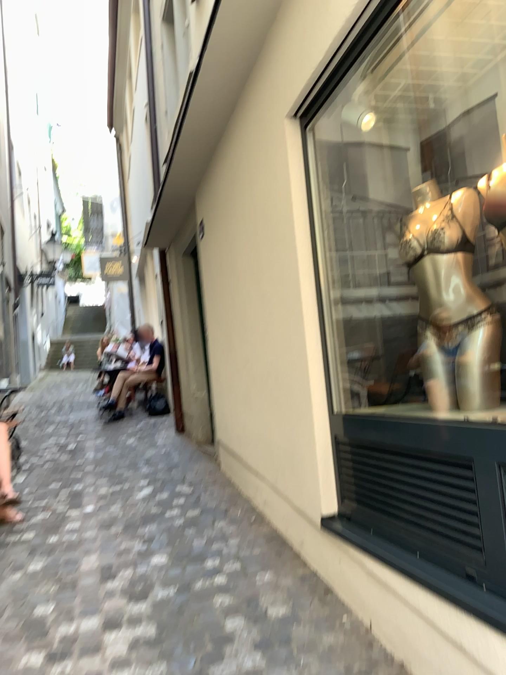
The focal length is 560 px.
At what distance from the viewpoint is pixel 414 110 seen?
106 inches

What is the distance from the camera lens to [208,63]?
120 inches

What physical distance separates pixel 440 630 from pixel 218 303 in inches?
118

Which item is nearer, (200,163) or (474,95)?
(474,95)

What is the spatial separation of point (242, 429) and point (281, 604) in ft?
5.09

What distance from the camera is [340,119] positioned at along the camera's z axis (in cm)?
260

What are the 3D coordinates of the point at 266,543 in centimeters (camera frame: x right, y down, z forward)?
(7, 116, 316)

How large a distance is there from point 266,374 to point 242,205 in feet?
3.51

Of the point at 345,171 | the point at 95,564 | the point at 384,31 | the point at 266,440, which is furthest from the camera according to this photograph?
the point at 266,440

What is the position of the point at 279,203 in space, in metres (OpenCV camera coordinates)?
(0.13, -0.67, 2.86)

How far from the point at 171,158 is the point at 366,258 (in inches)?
84.2

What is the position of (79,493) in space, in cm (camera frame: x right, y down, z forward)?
(-137, 123, 441)

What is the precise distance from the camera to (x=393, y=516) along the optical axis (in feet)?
6.86

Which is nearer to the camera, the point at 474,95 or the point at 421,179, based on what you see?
the point at 474,95

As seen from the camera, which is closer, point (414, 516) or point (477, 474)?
point (477, 474)

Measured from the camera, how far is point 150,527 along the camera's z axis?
3592 mm

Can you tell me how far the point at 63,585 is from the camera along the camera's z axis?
2.85 m

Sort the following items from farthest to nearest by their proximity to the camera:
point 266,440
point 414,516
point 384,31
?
point 266,440 → point 384,31 → point 414,516

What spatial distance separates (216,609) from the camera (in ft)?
8.11

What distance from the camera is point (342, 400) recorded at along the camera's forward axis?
8.64ft

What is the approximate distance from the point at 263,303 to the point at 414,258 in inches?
43.6

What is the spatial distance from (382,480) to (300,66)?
174cm

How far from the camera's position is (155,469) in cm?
496
